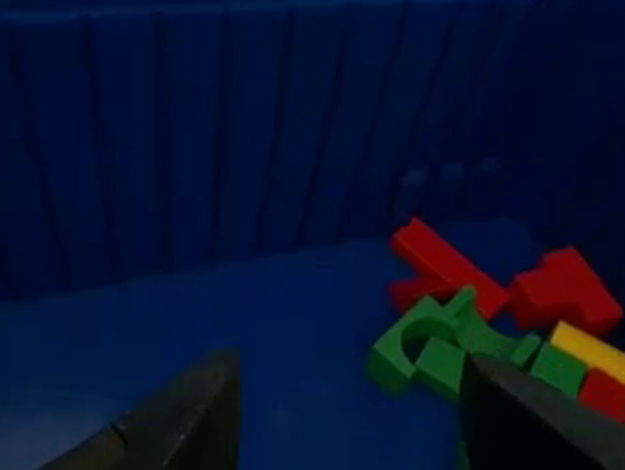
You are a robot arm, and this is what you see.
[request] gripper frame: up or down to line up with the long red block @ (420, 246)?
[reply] down
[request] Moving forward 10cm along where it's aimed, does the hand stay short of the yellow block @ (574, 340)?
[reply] Yes.
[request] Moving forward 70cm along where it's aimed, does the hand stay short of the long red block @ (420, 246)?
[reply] No.
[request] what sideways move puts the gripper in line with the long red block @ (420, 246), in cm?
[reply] right: 8.2
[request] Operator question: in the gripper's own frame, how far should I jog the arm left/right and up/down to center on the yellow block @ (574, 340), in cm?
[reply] right: 17.3 / down: 13.1
